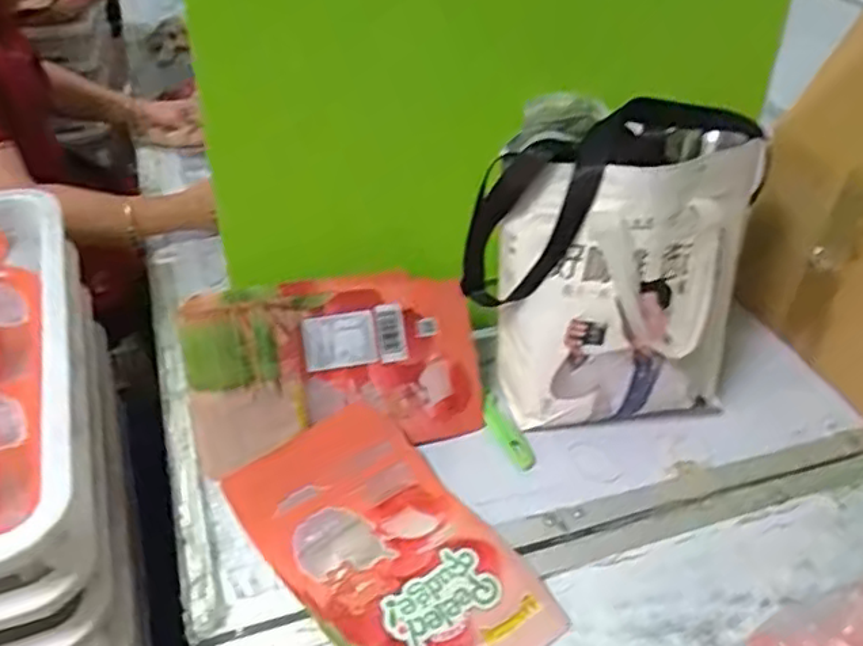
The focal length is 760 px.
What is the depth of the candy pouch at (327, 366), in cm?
72.1
